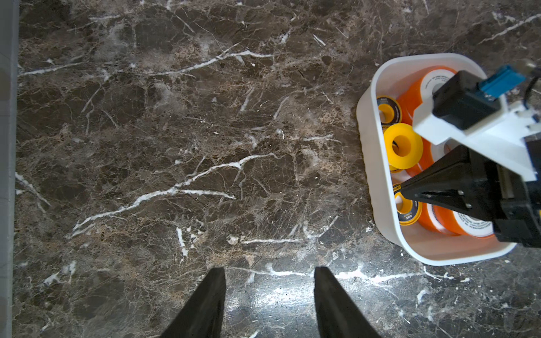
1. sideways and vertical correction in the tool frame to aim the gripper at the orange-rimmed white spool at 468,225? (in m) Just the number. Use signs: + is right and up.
[+0.251, -0.078]
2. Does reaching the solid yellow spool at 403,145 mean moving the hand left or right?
right
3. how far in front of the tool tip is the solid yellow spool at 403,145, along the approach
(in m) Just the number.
0.185
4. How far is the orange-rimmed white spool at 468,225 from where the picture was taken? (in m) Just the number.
0.236
